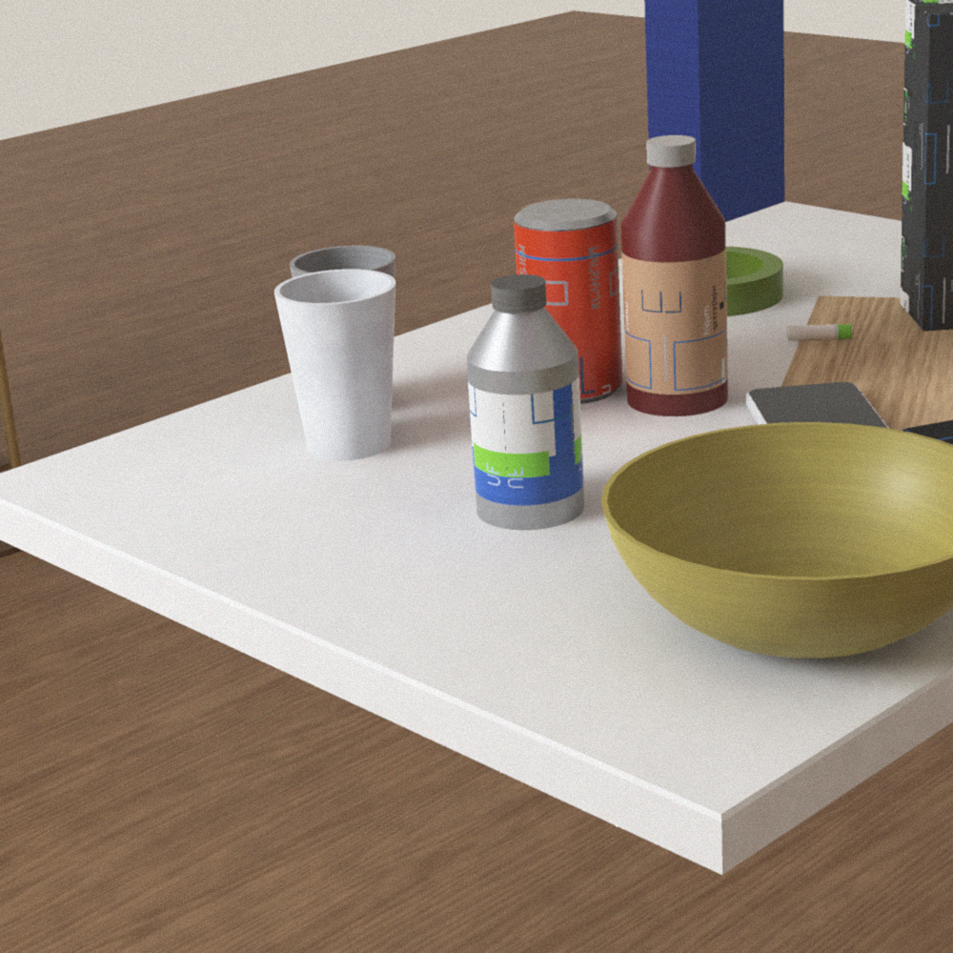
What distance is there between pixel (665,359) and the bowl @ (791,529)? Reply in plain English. 0.23 metres or so.
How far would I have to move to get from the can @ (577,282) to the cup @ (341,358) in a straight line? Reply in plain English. approx 0.17 metres
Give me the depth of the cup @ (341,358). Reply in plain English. I'd say 1.21 metres.
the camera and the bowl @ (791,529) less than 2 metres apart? yes
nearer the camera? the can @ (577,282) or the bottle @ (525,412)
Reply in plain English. The bottle sits closer.
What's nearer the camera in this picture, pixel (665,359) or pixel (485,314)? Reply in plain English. Going with pixel (665,359).
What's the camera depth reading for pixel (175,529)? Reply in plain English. The depth is 1.16 metres.
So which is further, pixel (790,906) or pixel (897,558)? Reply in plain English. Pixel (790,906) is deeper.
